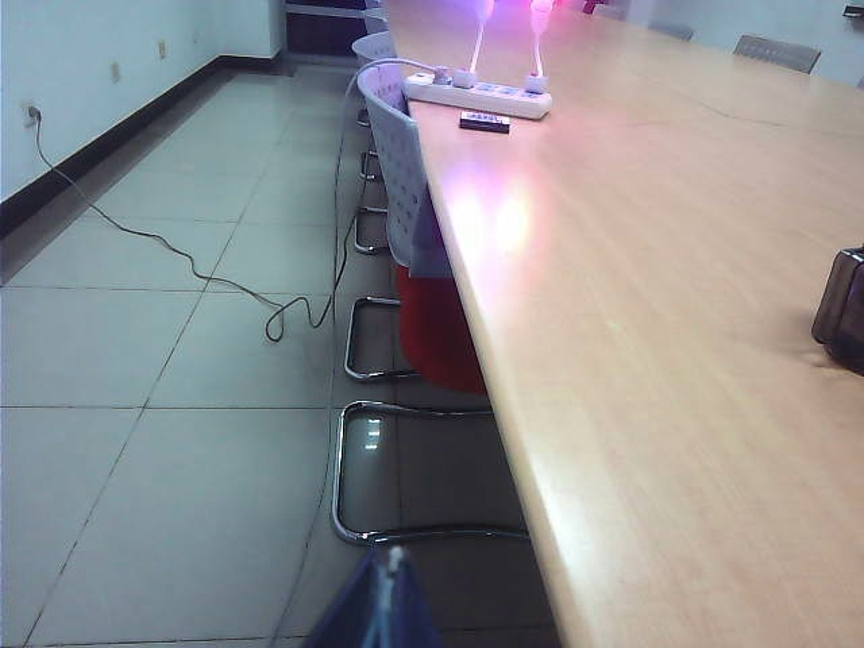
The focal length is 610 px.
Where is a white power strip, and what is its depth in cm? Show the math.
Position in the image: (490, 97)
Edges: (404, 83), (550, 108)
Size in pixels = √((550 − 404)² + (108 − 83)²) = 148 px
True size ≈ 28.2 cm
Distance = focal length × true size / size in pixels = 610 × 28.2 / 148 = 116.2 cm
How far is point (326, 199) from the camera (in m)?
2.946
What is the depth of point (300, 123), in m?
4.121
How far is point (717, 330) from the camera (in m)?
0.469
